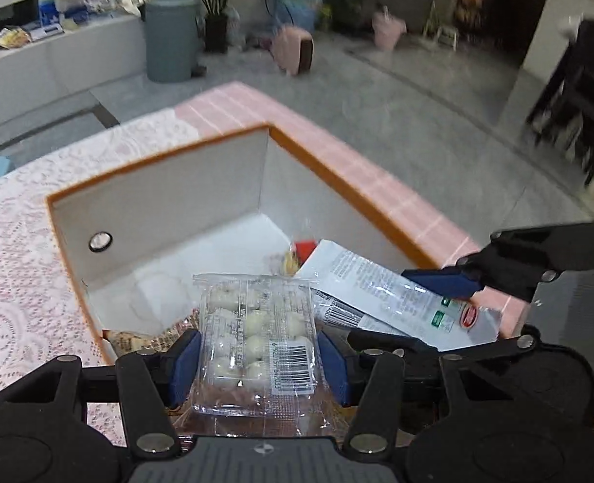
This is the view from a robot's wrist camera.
Operator: Estimate the camera's range to the surface at column 105, row 184. Give it in cm. Digits only.
Robot: 23
Operator: Estimate the camera's range to the surface at column 196, row 17. Give it in cm. Digits only.
Robot: 129
Operator: Estimate the camera's range to the surface at column 24, row 326. Give it in cm. Digits only.
Robot: 25
Operator: Estimate the camera's range to the surface at column 404, row 65. Give it in cm. Digits only.
Robot: 212
Operator: Estimate the camera's range to the surface at column 446, row 76. Give it in cm. Digits only.
Robot: 218
Operator: Estimate the camera's range to the surface at column 207, row 324. Give it in cm. Digits only.
Robot: 15
